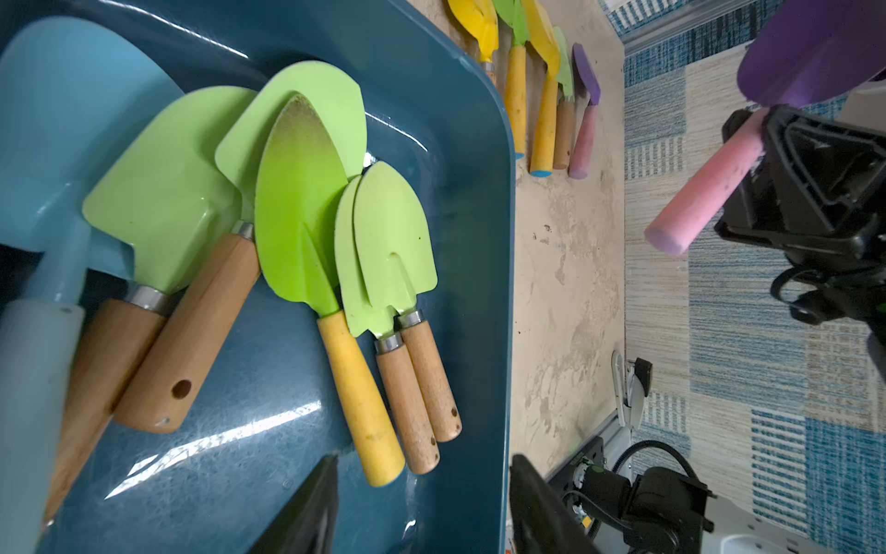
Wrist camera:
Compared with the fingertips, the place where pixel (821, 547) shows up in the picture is lower.
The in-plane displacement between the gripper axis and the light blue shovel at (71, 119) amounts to 0.120 metres to the left and 0.083 metres up.
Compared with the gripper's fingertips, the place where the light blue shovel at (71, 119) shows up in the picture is higher.
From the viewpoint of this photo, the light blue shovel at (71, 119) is 0.103 metres away.
